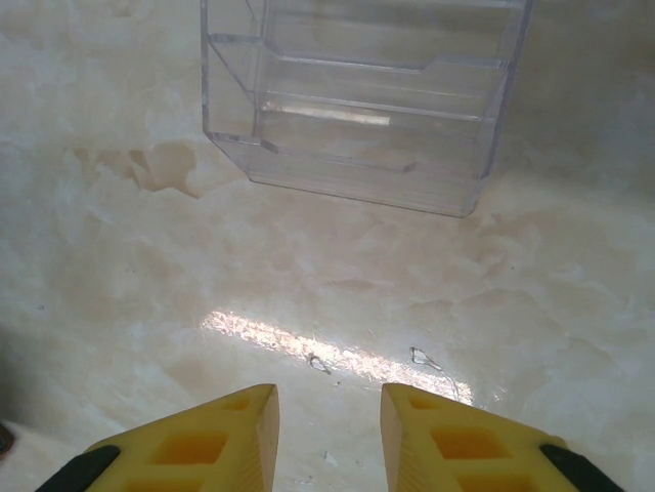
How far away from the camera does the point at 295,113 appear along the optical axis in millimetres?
186

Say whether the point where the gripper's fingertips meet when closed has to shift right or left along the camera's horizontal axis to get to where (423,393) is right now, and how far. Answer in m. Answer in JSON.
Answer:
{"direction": "right", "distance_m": 0.019}

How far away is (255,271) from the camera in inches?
8.12

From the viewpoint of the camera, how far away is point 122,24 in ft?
0.65

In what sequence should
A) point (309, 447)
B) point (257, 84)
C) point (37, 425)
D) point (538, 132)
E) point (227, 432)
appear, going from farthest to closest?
point (37, 425) > point (309, 447) > point (257, 84) > point (538, 132) > point (227, 432)

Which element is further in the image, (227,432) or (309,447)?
(309,447)

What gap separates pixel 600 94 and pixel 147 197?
21.3 cm

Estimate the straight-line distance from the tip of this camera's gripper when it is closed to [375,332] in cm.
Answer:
10.5

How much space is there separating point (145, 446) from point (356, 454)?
17.2 centimetres

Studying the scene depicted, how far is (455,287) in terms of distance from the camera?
183mm

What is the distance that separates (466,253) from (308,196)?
77 mm

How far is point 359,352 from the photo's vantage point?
20.0 cm

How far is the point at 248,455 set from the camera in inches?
2.54

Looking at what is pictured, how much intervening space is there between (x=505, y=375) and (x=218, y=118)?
0.597 ft

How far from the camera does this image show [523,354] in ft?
0.59

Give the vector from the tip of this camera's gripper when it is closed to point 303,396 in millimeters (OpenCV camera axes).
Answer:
(-13, 42, 120)

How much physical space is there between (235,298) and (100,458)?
15.2 centimetres

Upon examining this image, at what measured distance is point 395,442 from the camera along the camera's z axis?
0.08 metres

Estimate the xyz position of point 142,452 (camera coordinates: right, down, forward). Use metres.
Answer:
(-0.029, 0.032, 0.062)

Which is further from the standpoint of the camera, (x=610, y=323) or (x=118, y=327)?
(x=118, y=327)

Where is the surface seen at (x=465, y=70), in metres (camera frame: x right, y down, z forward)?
(0.057, -0.074, 0.165)

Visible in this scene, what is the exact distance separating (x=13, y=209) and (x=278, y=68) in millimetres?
184

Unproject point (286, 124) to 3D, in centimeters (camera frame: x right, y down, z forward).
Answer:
(-1.9, -5.9, 18.8)

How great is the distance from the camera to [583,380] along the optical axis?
6.93 inches

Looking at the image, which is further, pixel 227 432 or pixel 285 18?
pixel 285 18

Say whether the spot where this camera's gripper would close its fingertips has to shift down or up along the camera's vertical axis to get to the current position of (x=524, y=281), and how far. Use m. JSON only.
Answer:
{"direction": "up", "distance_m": 0.022}

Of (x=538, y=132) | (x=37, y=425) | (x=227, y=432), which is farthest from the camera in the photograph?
(x=37, y=425)
